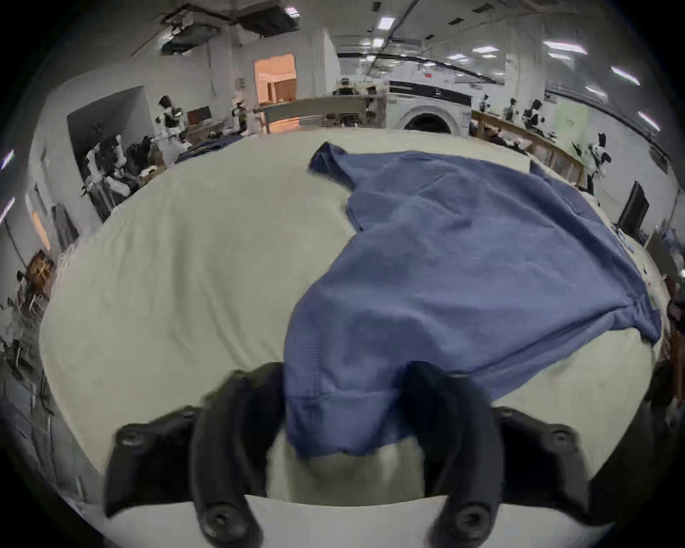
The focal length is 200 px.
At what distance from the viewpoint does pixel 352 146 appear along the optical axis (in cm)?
42.0

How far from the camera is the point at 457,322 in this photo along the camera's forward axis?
11.7cm

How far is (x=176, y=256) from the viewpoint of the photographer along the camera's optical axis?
0.18 meters

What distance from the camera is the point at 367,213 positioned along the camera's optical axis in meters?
0.20

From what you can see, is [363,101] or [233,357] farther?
[363,101]

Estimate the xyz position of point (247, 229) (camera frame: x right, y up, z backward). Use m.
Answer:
(-0.100, 0.048, -0.196)

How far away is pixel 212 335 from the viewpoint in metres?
0.12

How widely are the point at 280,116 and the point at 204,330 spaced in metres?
1.57

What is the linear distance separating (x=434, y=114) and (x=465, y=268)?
55.53 inches

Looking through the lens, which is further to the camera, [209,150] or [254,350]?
[209,150]

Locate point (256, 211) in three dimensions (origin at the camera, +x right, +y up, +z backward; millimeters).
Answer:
(-102, 74, -219)

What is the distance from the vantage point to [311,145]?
0.46m

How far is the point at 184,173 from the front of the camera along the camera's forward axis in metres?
0.43

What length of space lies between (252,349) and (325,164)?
268 millimetres

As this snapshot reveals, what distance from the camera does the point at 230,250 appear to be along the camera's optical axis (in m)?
0.17

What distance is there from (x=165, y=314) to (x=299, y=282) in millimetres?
124

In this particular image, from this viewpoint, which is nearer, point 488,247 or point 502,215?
point 488,247
